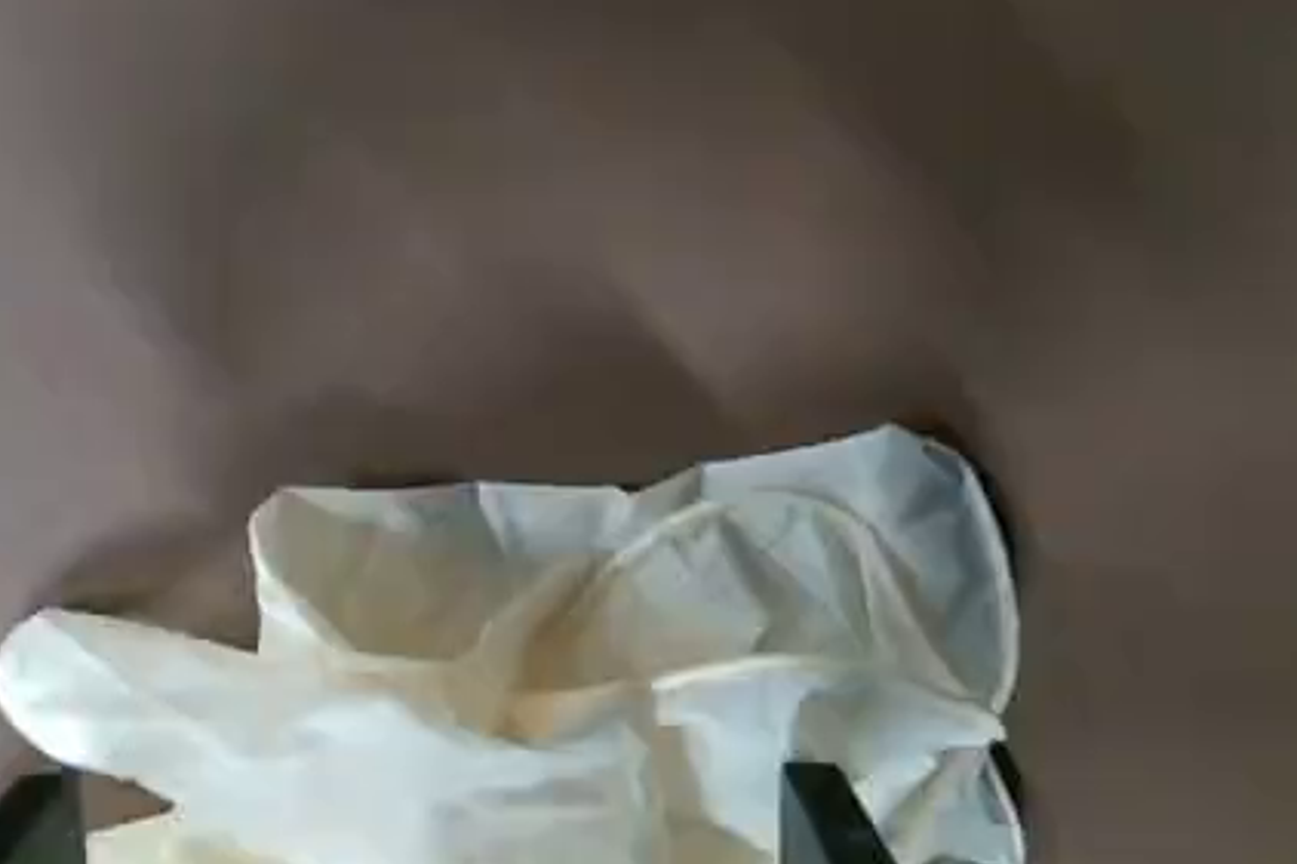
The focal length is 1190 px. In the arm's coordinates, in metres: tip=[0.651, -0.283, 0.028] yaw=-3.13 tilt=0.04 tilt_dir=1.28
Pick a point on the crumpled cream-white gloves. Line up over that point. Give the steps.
Crumpled cream-white gloves: pixel (536, 788)
Going straight down, the gripper lands at: (442, 778)
Error right in the image ≈ 0.013 m
Error up in the image ≈ 0.000 m
Image right, in the arm's axes = (cos(yaw), sin(yaw)) = (cos(-3.13), sin(-3.13)) = (-1.000, -0.012)
Image up, in the arm's axes = (-sin(yaw), cos(yaw)) = (0.012, -1.000)
Move = error right × image right + error up × image up = 0.013 × (-1.000, -0.012) + 0.000 × (0.012, -1.000) = (-0.013, 0.000) m
Goal = tip + move = (0.651, -0.283) + (-0.013, 0.000) = (0.638, -0.283) m
Distance to move = √((-0.013)² + 0.000²) = 0.013 m
Lined up to begin with (within 0.02 m)? 0.013 < 0.02, so yes
